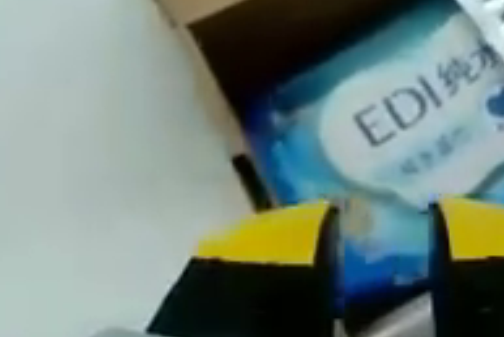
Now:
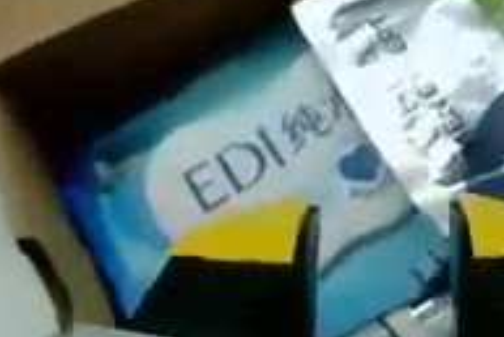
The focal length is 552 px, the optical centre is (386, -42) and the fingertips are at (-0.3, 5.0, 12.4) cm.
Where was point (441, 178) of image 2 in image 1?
out of view
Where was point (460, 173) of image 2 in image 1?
out of view
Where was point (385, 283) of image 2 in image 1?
out of view
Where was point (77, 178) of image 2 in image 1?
[254, 126]
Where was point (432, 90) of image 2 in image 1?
out of view
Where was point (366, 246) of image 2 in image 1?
out of view
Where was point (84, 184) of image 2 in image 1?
[261, 131]
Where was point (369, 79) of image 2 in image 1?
out of view
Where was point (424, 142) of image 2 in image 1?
out of view
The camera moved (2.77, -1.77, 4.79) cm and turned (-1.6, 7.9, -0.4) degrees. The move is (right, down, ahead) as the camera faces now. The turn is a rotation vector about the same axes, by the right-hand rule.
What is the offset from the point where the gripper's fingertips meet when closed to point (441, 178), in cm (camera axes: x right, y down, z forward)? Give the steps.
Match in image 1: out of view, so can't triangulate
Depth: about 17.1 cm
Right of the camera: about 1.8 cm
Down from the camera: about 7.2 cm
Offset = (right, down, depth) - fingertips = (1.8, 7.2, 17.1) - (-0.3, 5.0, 12.4) = (2.1, 2.2, 4.7) cm
Would closing now pinch that exact spot? no
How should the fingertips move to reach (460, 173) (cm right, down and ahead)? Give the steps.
Match in image 1: out of view, so can't triangulate
Depth: about 17.2 cm
Right of the camera: about 2.5 cm
Down from the camera: about 7.1 cm
Offset = (right, down, depth) - fingertips = (2.5, 7.1, 17.2) - (-0.3, 5.0, 12.4) = (2.8, 2.1, 4.8) cm
Would closing now pinch that exact spot? no
